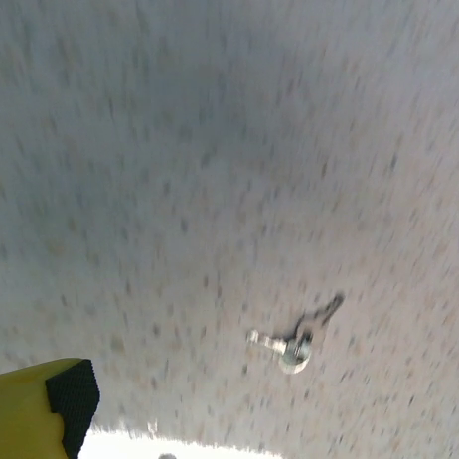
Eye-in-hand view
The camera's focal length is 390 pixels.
[INFO] forward gap from the fingertips along the gripper's axis to the key @ x=294, y=339: 6.5 centimeters.
